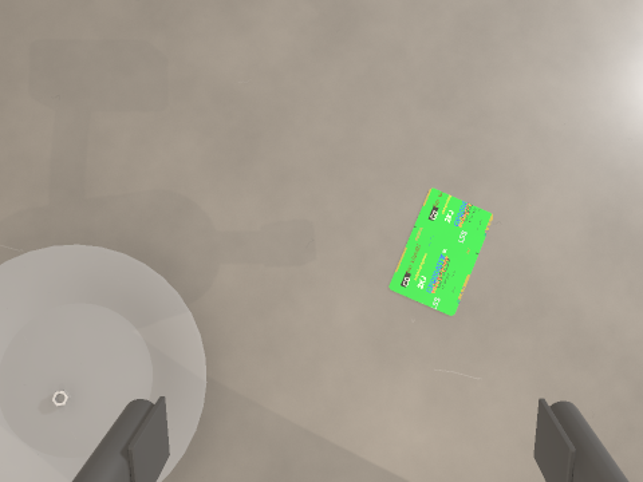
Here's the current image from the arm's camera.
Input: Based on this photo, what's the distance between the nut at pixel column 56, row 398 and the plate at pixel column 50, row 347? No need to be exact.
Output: Close to 36 millimeters.
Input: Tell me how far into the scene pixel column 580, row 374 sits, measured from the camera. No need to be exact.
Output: Roughly 434 millimeters.
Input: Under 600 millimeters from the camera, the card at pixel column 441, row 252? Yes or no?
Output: yes
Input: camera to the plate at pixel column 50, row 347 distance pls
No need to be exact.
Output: 432 millimeters from the camera.
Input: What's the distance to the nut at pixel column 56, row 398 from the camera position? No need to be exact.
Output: It's roughly 425 millimeters from the lens.
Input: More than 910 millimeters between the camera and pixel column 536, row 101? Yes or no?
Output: no
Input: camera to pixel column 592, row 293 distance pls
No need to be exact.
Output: Its depth is about 442 millimeters.
